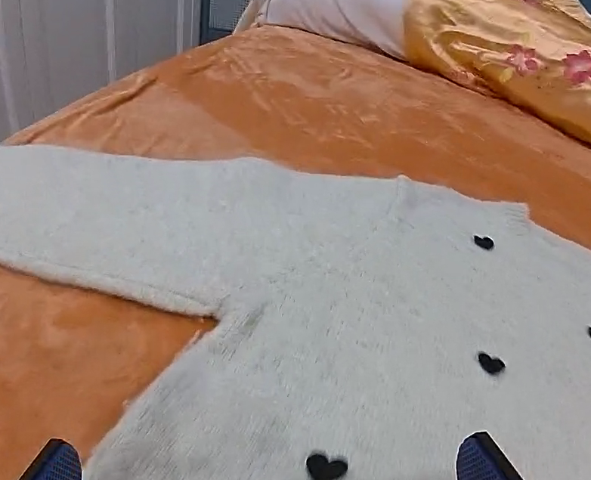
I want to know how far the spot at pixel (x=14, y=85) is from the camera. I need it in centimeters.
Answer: The depth is 98.6 centimeters.
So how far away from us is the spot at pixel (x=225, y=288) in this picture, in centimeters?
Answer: 28.2 centimeters, roughly.
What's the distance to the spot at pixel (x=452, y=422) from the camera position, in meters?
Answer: About 0.231 meters.
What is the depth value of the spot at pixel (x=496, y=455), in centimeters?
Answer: 9.1 centimeters from the camera.
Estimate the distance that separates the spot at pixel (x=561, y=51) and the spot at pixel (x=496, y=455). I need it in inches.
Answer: About 32.6 inches.
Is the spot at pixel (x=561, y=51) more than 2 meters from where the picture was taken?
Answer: nope
